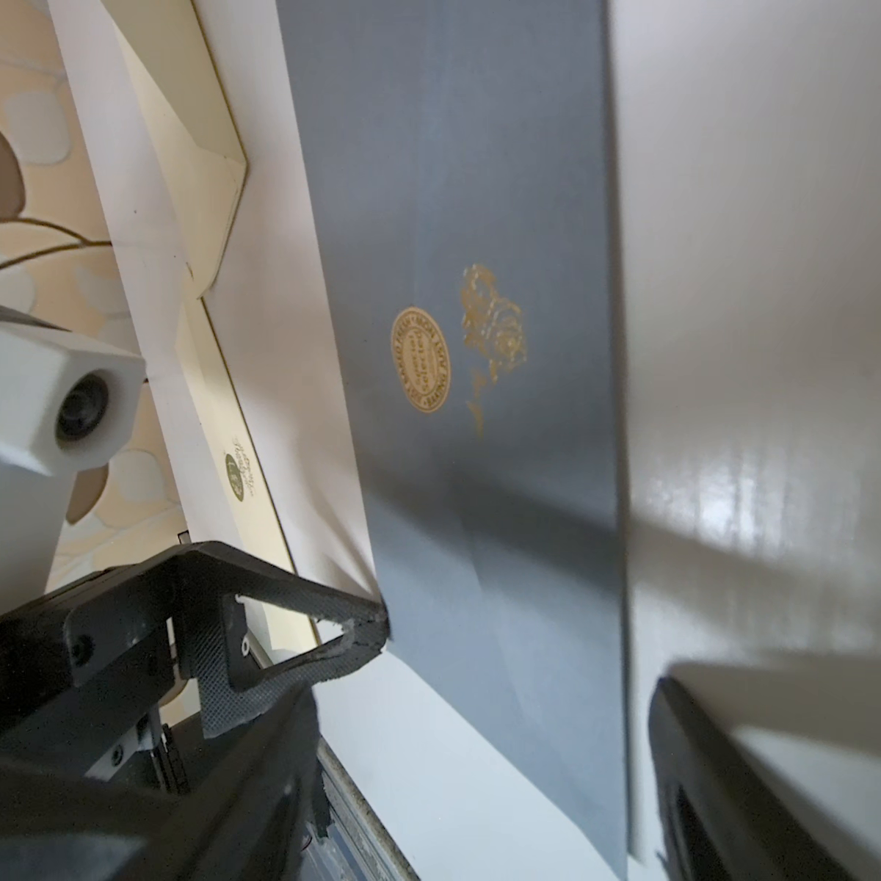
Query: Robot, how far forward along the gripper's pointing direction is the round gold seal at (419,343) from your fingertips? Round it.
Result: 6 centimetres from the fingertips.
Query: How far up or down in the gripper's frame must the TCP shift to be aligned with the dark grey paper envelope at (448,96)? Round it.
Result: It's 10 centimetres up.
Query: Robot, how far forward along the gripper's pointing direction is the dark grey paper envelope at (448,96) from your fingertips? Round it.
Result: 6 centimetres from the fingertips.
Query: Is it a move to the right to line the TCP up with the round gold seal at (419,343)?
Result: no
